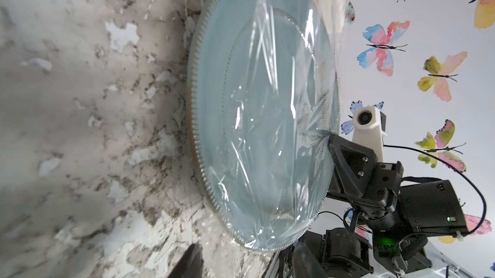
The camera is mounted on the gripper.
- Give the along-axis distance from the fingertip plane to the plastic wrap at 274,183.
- 8.5 centimetres
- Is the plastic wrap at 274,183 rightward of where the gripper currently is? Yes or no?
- Yes
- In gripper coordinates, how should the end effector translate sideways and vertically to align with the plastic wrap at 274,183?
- Right: 2.8 centimetres, down: 3.1 centimetres
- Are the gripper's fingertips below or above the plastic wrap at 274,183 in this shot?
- Below
